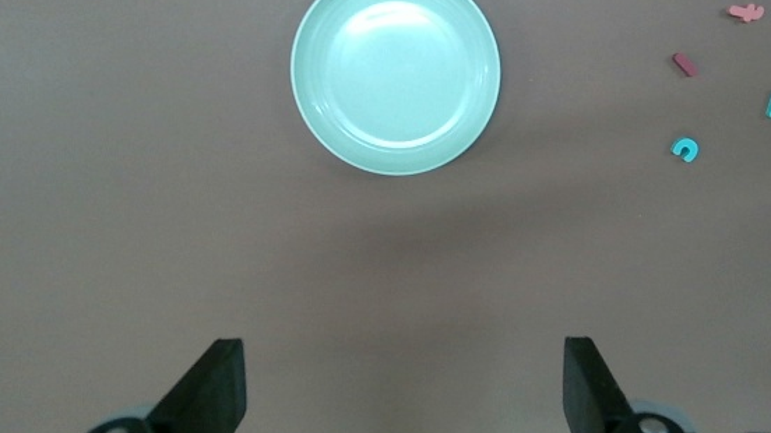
In the left-right direction, the green plate located at (395, 69) is displaced from the claw by 33 mm left.
In the gripper's camera frame, the direction toward the green plate located at (395, 69) is up.
To be level with the green plate located at (395, 69), the gripper must still advance 373 mm.
